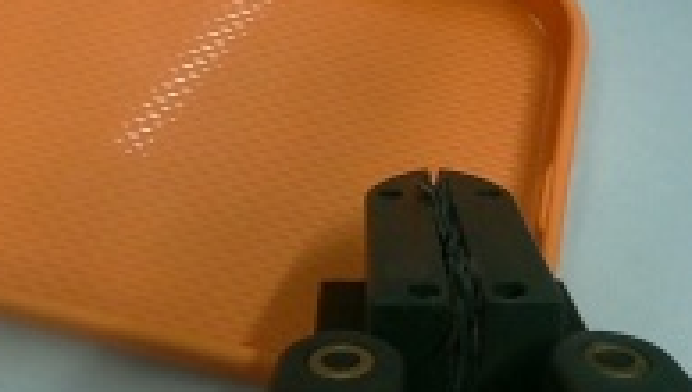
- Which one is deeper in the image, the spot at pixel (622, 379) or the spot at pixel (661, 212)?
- Probably the spot at pixel (661, 212).
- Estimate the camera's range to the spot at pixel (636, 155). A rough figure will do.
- Roughly 125 millimetres from the viewpoint.
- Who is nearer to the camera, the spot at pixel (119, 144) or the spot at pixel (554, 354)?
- The spot at pixel (554, 354).
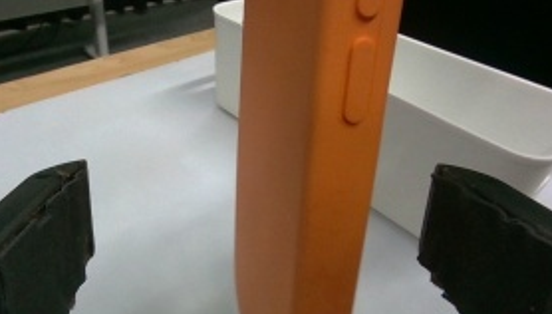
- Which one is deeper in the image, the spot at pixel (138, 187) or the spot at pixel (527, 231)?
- Probably the spot at pixel (138, 187).
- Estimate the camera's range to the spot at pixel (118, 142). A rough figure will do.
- Roughly 356 millimetres from the viewpoint.
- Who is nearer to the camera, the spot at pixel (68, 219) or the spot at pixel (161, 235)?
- The spot at pixel (68, 219).
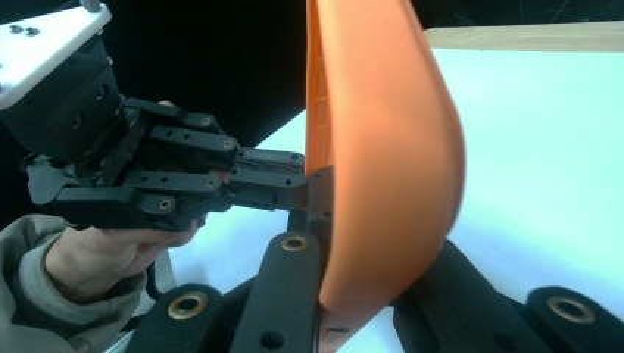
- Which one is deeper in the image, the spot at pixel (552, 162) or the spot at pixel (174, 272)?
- Probably the spot at pixel (174, 272).
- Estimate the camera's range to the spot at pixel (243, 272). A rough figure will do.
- Roughly 342 millimetres from the viewpoint.
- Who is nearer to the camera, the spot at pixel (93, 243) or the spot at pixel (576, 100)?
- The spot at pixel (93, 243).
